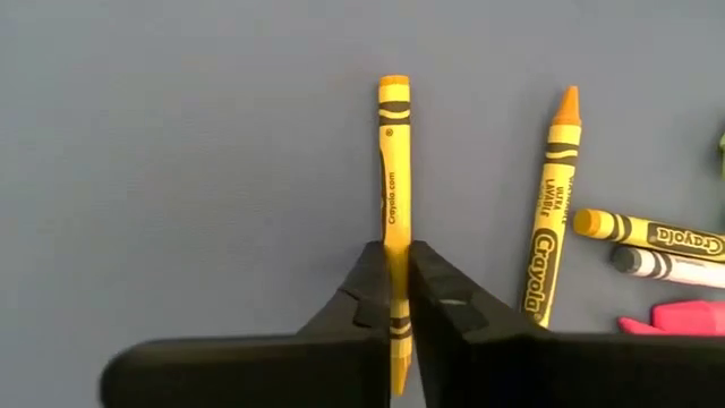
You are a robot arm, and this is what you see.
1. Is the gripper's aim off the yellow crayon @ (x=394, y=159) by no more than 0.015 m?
No
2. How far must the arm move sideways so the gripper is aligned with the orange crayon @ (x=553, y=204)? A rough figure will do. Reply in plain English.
The lateral move that lines the hand up with the orange crayon @ (x=553, y=204) is 0.04 m to the right.
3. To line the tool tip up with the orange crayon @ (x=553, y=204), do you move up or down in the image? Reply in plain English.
From the wrist cam's viewpoint, getting the tool on the orange crayon @ (x=553, y=204) means going up.
